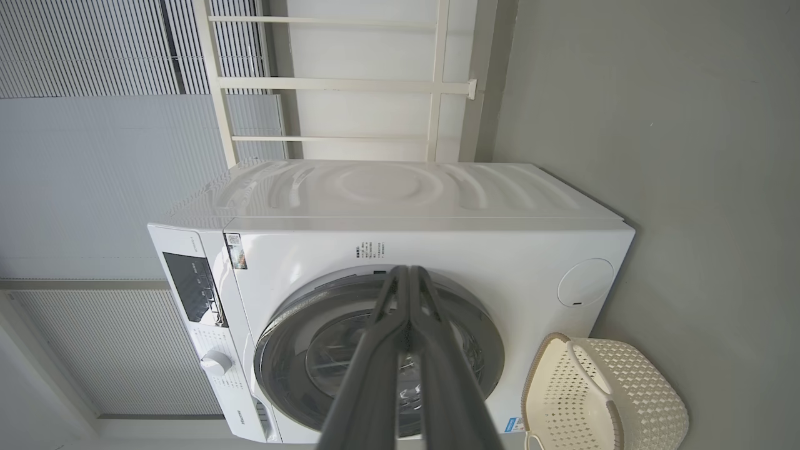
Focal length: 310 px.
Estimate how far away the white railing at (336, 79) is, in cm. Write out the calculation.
True size ≈ 74.6 cm
Edges: (209, 83), (442, 77)
Size in pixels = √((442 - 209)² + (83 - 77)²) = 233 px
Distance = focal length × true size / size in pixels = 310 × 74.6 / 233 = 99.3 cm
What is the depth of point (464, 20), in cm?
102.7
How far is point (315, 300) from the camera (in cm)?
47.1
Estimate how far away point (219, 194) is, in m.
0.566
